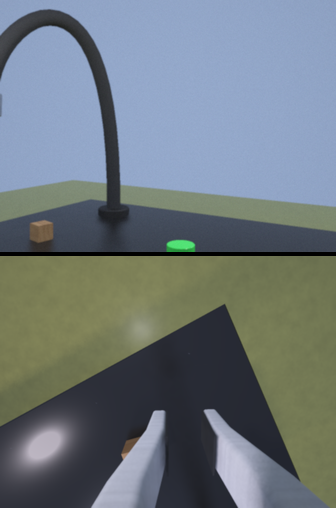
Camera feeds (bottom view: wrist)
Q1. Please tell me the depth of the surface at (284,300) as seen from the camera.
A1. about 946 mm

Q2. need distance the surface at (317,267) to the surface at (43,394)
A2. about 1635 mm

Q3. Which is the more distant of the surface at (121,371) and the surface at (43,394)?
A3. the surface at (43,394)

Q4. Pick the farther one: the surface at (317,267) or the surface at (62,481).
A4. the surface at (317,267)

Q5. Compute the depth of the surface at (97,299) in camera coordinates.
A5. about 916 mm

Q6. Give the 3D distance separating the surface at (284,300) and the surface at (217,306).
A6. about 361 mm

